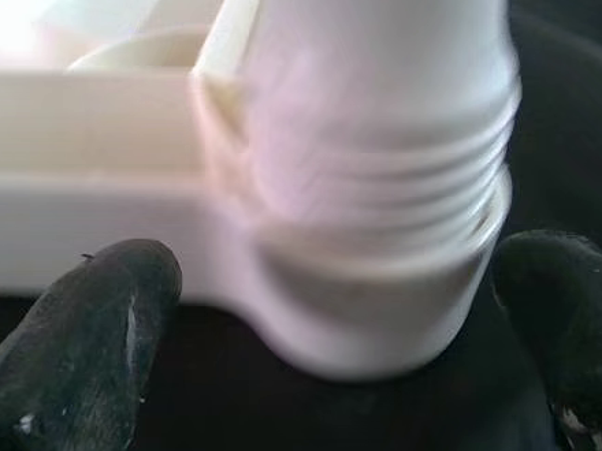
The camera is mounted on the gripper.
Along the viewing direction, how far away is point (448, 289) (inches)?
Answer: 3.9 in
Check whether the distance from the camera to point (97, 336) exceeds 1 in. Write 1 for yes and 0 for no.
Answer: 1
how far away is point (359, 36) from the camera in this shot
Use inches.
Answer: 2.8 in
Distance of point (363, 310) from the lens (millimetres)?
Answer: 98 mm
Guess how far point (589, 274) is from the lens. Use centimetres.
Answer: 7.6 cm
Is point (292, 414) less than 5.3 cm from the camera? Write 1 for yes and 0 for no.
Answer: 0
